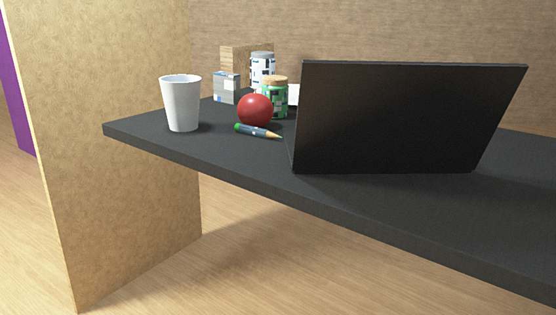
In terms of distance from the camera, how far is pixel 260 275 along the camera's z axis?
155.8cm

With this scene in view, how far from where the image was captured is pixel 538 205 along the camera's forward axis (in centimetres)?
55.8

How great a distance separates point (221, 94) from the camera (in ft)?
3.41

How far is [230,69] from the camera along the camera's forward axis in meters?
2.57

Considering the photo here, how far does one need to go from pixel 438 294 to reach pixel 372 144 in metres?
1.16

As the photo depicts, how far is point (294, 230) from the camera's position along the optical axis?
1.87m

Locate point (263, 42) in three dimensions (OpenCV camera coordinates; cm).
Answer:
(-10.6, -86.9, 282.9)

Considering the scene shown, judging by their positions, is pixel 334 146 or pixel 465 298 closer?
pixel 334 146

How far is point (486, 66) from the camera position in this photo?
20.45 inches

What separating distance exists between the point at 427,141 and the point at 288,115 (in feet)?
1.36

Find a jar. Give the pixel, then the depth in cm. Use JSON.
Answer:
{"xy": [277, 94], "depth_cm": 88.2}

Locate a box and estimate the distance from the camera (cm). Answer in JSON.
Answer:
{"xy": [227, 87], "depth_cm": 102.1}

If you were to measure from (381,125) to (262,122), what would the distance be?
316 mm

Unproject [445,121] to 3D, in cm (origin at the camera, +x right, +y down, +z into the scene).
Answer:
(25.8, -5.6, 57.7)

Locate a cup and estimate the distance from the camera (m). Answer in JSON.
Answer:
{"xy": [181, 101], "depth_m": 0.779}

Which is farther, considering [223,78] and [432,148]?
[223,78]

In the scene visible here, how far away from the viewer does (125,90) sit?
1.27 m

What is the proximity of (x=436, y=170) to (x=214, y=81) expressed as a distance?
25.29 inches

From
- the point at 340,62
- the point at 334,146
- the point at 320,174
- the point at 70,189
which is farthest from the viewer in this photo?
the point at 70,189

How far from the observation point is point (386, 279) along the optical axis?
155.6cm
